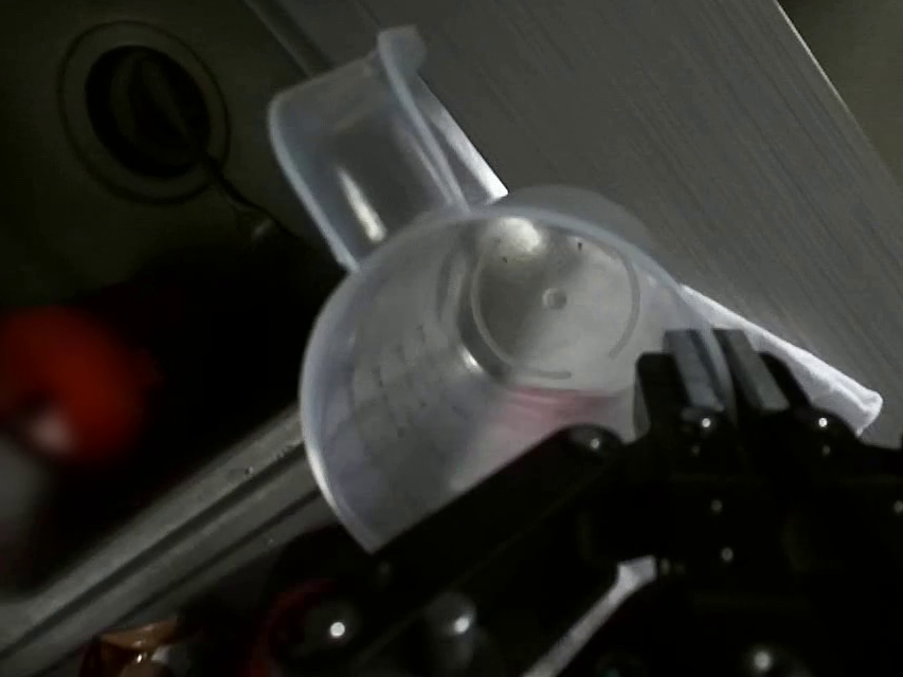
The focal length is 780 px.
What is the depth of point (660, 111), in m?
0.279
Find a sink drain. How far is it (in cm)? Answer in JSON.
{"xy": [146, 117], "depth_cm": 50.4}
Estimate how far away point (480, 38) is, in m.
0.278
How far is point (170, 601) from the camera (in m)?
0.408
